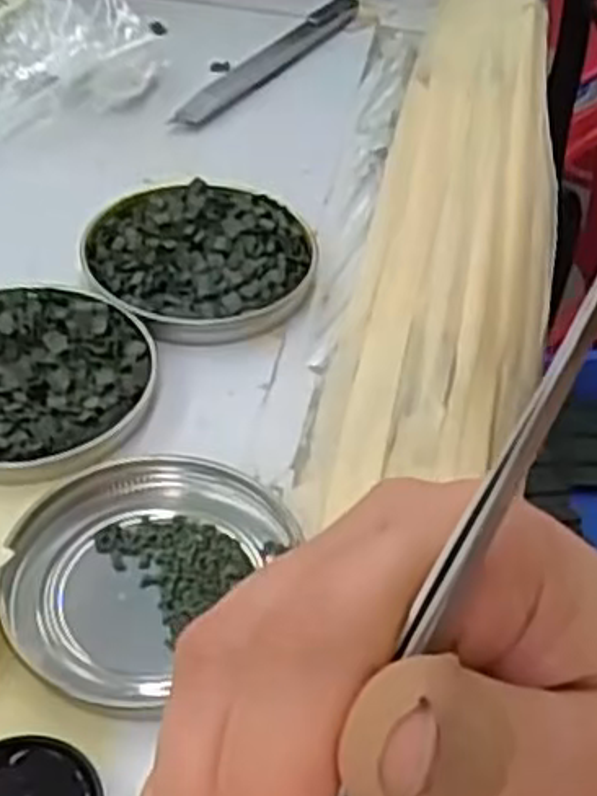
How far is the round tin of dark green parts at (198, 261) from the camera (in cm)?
37.0
